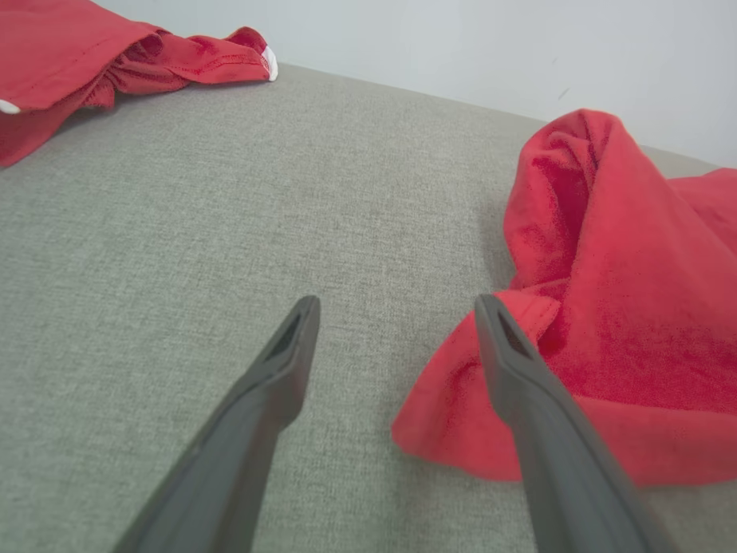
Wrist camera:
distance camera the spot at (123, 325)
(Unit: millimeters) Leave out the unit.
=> 152
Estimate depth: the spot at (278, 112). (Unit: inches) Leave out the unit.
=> 11.3
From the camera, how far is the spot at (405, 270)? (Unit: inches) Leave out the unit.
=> 7.3
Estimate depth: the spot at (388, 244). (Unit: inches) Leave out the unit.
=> 7.7
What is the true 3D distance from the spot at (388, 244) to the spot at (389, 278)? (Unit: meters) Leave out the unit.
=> 0.023
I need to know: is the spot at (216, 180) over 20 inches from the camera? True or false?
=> False
